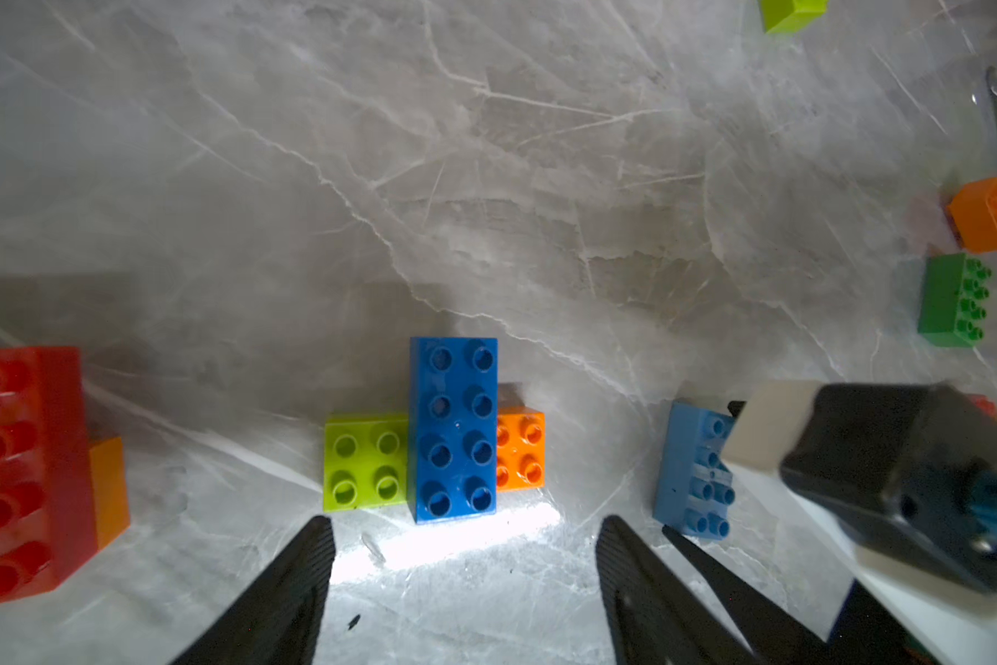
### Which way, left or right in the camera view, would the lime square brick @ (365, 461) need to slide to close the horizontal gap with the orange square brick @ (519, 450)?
right

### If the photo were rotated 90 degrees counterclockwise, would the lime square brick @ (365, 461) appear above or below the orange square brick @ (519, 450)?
below

